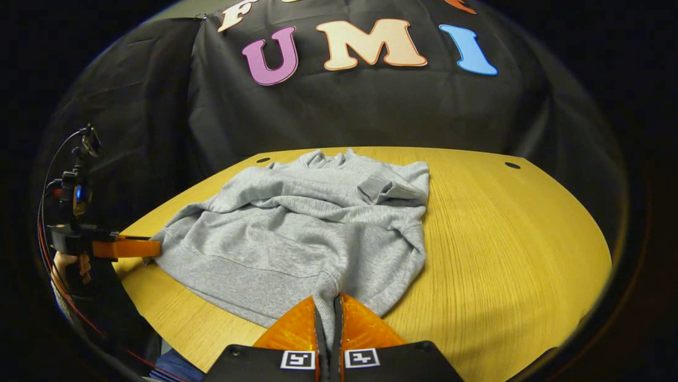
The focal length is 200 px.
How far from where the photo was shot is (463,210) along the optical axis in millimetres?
275

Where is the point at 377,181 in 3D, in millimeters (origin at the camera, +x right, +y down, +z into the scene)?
(64, -17, 325)

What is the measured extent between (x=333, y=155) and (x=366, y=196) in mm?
382

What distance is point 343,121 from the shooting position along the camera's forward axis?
728mm

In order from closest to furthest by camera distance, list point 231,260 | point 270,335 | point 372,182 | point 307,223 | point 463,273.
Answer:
point 270,335
point 463,273
point 231,260
point 307,223
point 372,182

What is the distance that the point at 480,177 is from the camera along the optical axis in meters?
0.400

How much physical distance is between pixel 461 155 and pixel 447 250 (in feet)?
1.683

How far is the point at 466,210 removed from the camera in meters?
0.274

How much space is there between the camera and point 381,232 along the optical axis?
23.3 centimetres

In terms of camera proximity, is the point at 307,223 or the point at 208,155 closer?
the point at 307,223

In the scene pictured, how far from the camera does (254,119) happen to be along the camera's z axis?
81.5 centimetres

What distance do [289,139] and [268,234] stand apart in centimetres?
66.8

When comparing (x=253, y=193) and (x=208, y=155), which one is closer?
(x=253, y=193)

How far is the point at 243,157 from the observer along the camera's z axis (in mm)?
938

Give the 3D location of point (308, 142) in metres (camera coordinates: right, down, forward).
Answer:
(-0.126, -0.233, 0.816)

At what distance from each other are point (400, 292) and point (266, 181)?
295 mm

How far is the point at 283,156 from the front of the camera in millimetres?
764

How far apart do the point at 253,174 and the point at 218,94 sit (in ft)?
2.666

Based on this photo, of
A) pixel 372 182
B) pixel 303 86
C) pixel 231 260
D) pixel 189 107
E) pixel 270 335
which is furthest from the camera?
pixel 189 107

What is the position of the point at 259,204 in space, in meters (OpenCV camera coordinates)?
(-0.142, 0.025, 0.336)

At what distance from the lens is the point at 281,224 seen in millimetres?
287

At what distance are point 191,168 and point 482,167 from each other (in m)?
1.346

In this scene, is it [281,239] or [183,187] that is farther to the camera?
[183,187]
